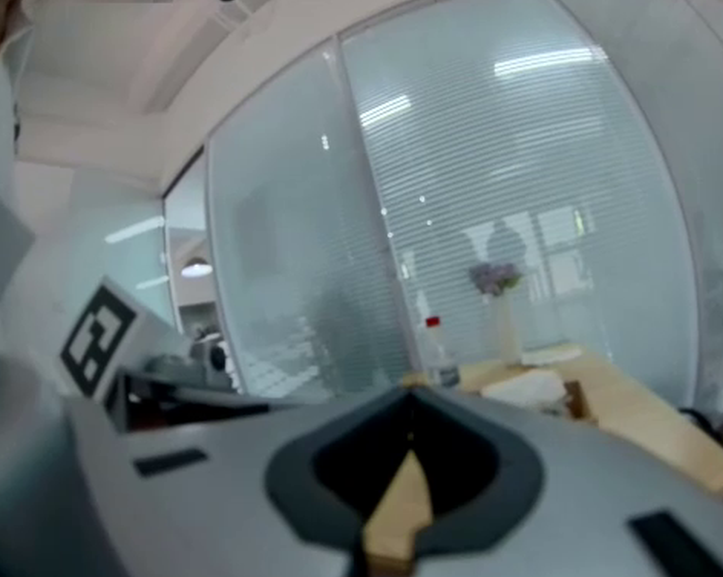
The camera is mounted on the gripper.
Of the two, the spot at pixel x=262, y=112 and the spot at pixel x=608, y=268, which is closest to the camera? -> The spot at pixel x=608, y=268, I think.
What's the distance from my viewpoint to the tissue seen at x=526, y=387? -> Roughly 11.1 inches.
Report the depth value at the spot at pixel x=598, y=340. -> Depth: 19.2 inches.
How far back from the lens is the spot at pixel x=559, y=259? -> 21.0 inches.
How far off is the spot at pixel x=327, y=228 from whoever took this picture? -> Approximately 35.7 inches.
Depth reading at the spot at pixel x=354, y=265? -> Around 33.9 inches.
From the camera, how far is the spot at pixel x=250, y=233? -> Roughly 44.6 inches from the viewpoint.
